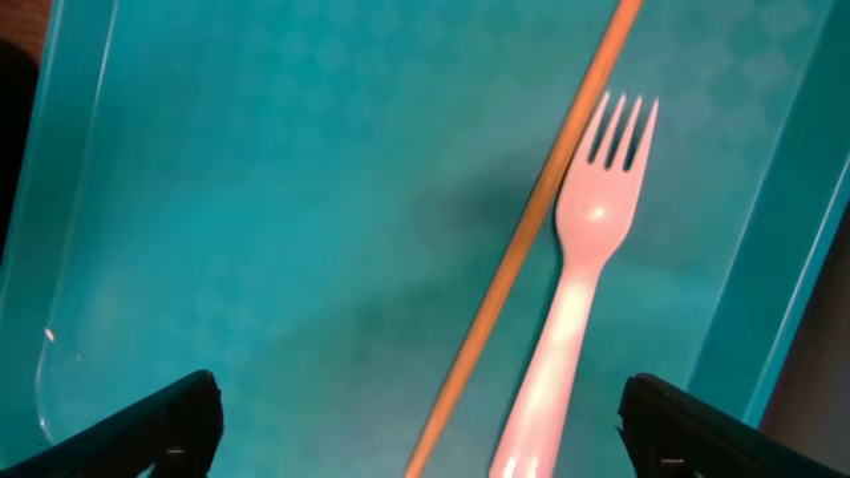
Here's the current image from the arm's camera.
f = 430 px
**Question:** Q: lateral offset of the white fork located at (583, 266) from the end effector's fingertips.
1) right 5.6 centimeters
2) left 5.6 centimeters
**Answer:** 1

**Question:** Q: lateral offset of the wooden chopstick located at (533, 227) from the end effector's fingertips.
1) left 4.1 centimeters
2) right 4.1 centimeters
**Answer:** 2

